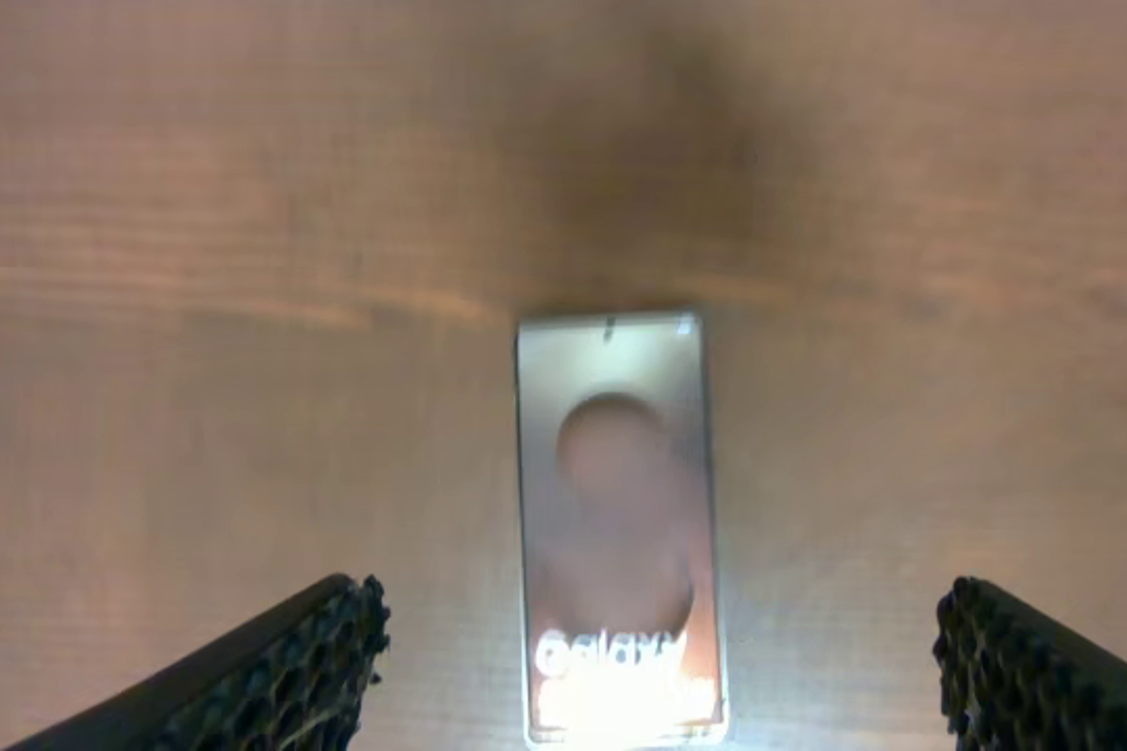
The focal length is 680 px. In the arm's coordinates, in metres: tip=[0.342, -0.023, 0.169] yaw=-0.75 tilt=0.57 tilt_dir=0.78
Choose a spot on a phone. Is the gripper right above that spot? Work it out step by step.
Phone: pixel (616, 520)
Spot straight below the gripper: (644, 511)
Offset right in the image ≈ -0.011 m
Offset up in the image ≈ -0.003 m
Image right, in the arm's axes = (cos(yaw), sin(yaw)) = (cos(-0.75), sin(-0.75)) = (0.732, -0.682)
Image up, in the arm's axes = (-sin(yaw), cos(yaw)) = (0.682, 0.732)
Move = offset right × image right + offset up × image up = -0.011 × (0.732, -0.682) + (-0.003) × (0.682, 0.732) = (-0.010, 0.005) m
Target = tip + move = (0.342, -0.023) + (-0.010, 0.005) = (0.332, -0.018) m
Length of the move = √((-0.010)² + 0.005²) = 0.011 m
Lined up (within 0.02 m)? 0.011 < 0.02, so yes
